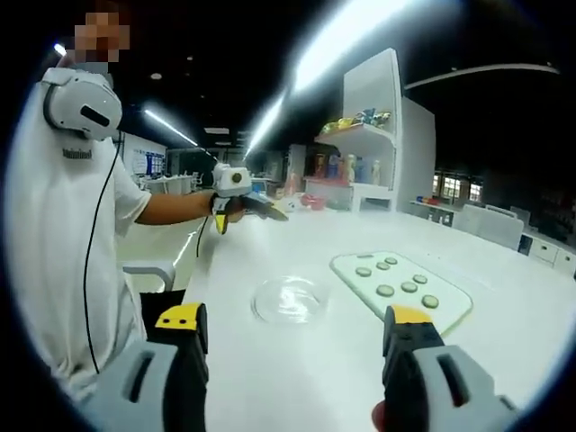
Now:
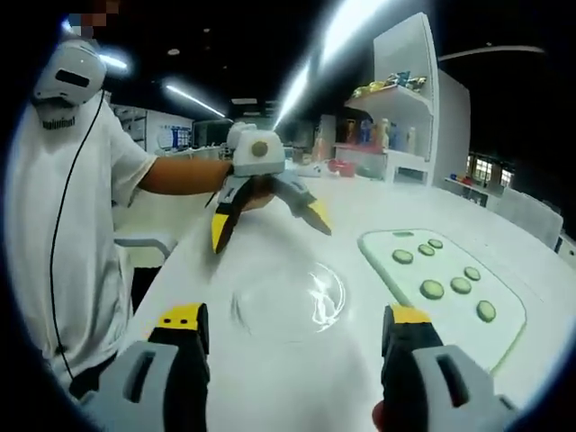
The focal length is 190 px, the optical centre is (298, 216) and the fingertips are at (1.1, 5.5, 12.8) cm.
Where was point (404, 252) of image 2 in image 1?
[364, 269]
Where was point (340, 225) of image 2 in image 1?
[312, 252]
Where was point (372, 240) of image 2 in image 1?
[339, 262]
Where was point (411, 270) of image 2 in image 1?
[370, 280]
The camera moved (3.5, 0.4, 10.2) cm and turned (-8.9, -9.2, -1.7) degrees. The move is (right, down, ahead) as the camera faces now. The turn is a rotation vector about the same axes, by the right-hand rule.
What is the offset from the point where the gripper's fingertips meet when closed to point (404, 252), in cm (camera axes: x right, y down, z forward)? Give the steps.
Match in image 1: (364, 269)
Lens distortion: too large to triangulate
Depth by eye ≈ 24.0 cm
Right of the camera ≈ 15.3 cm
Down from the camera ≈ 5.2 cm
From the fingertips = (right, down, depth) − fingertips = (15.3, 5.2, 24.0) − (1.1, 5.5, 12.8) = (14.2, -0.3, 11.2) cm
Between the fingers? no
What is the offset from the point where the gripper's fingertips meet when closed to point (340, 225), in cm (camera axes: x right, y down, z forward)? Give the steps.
Match in image 1: (312, 252)
Lens distortion: small
With the camera's turn undone = (312, 252) rotated by (8.9, 9.2, 1.7) degrees = (342, 223)
Shift in x = 342 − 340 = 2 px, too small to triangulate
Depth by eye ≈ 34.4 cm
Right of the camera ≈ 7.8 cm
Down from the camera ≈ 1.6 cm
From the fingertips = (right, down, depth) − fingertips = (7.8, 1.6, 34.4) − (1.1, 5.5, 12.8) = (6.7, -3.9, 21.6) cm
Between the fingers? no
